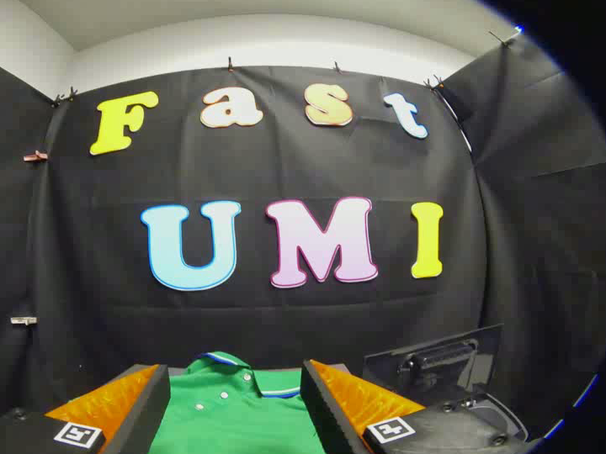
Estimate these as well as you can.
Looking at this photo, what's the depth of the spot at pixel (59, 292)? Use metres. 0.670 m
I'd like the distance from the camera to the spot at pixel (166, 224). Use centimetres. 82.2 cm
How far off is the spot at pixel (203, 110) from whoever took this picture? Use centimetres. 92.8 cm
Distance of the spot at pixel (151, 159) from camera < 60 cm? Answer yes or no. no
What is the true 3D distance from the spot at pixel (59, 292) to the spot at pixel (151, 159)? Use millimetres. 662 mm
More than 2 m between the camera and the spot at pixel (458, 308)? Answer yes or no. no
